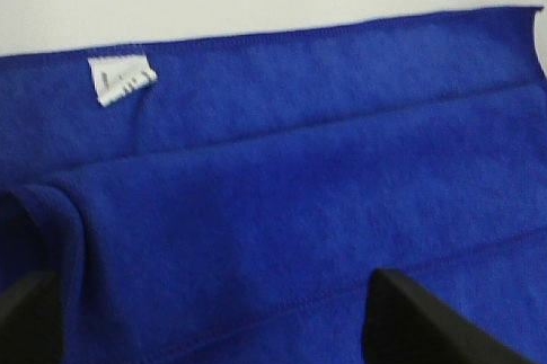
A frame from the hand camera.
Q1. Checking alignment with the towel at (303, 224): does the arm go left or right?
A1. Right.

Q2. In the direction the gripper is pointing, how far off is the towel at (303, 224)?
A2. About 4.6 inches.

